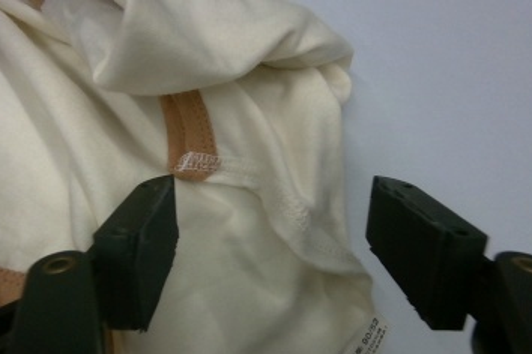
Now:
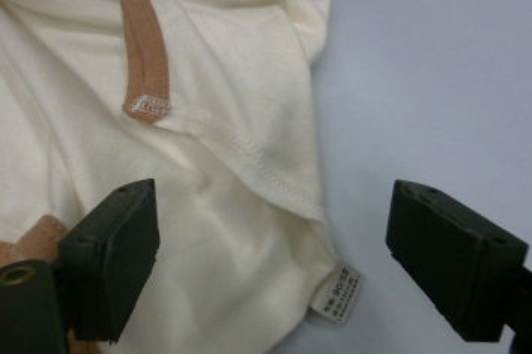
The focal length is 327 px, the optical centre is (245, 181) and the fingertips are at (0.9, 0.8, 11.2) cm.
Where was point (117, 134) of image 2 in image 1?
[140, 164]
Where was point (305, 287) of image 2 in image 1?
[335, 332]
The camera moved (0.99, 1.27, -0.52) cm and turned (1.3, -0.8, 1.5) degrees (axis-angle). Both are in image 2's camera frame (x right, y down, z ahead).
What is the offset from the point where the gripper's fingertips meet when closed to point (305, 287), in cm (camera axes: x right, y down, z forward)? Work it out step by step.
Same point in image 1: (335, 332)
Lens distortion: small
With the camera's turn undone = (335, 332) rotated by (-1.3, 0.8, -1.5) degrees = (345, 339)
Parallax in y = 339 - 287 = 52 px
Pixels from centre = 339 - 181 = 158 px
Depth = (focal length * move down - pixels from centre * move ahead) / parallax = (327 * 1.27 - 158 * (-0.52)) / 52 = (415.29 - (-82.16)) / 52 = 497.45 / 52 = 9.6 cm
Right of the camera = (x - centre x) * depth / focal length = (305 - 245) * 9.6 / 327 = 1.8 cm
Down from the camera = (y - centre y) * depth / focal length = (287 - 181) * 9.6 / 327 = 3.1 cm
From the fingertips = (right, down, depth) - fingertips = (1.8, 3.1, 9.6) - (0.9, 0.8, 11.2) = (0.9, 2.3, -1.6) cm
Between the fingers? maybe
